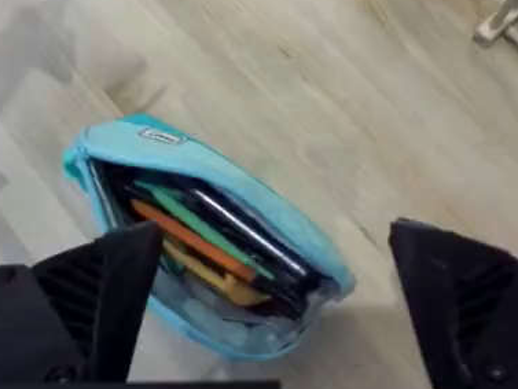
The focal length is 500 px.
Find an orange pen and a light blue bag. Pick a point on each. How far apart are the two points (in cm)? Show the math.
Orange pen: at (188, 238), depth ≈ 37.7 cm
Light blue bag: at (136, 142), depth ≈ 37.6 cm
Gap across the image ≈ 8.2 cm
Depth gap = 37.7 - 37.6 = 0.1 cm
Straight-line distance = √(gap across the image² + depth gap²) = √(8.2² + 0.1²) = 8.2 cm
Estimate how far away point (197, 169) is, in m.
0.368
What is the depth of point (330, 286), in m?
0.372
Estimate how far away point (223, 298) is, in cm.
37.5
